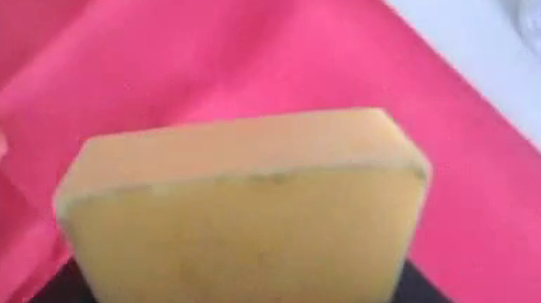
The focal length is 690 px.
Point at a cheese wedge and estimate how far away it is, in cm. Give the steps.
Position in the image: (240, 247)
Endpoints: (89, 281), (396, 281)
Size in the image = 396 − 89 = 307 px
Actual size ≈ 3.8 cm
Depth = focal length × actual size ÷ size in the image = 690 × 3.8 ÷ 307 = 8.5 cm
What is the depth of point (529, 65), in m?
0.241
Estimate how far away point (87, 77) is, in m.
0.230
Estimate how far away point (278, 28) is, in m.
0.230
